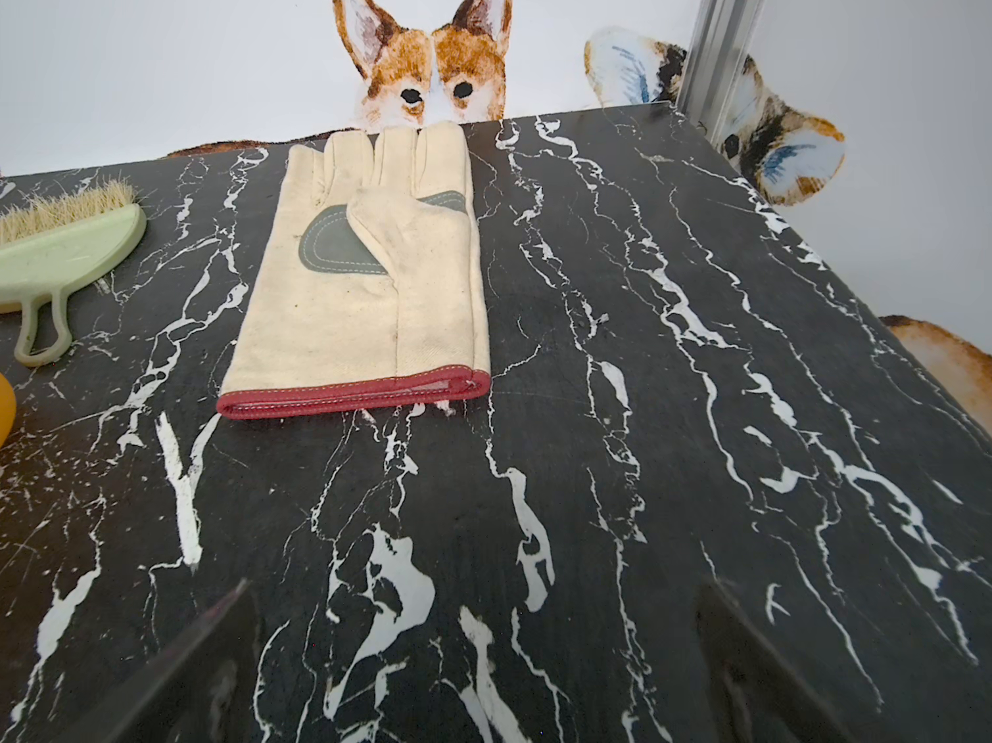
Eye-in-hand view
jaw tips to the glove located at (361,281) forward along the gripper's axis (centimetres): 18.5
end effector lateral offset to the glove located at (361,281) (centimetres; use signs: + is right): -7.3
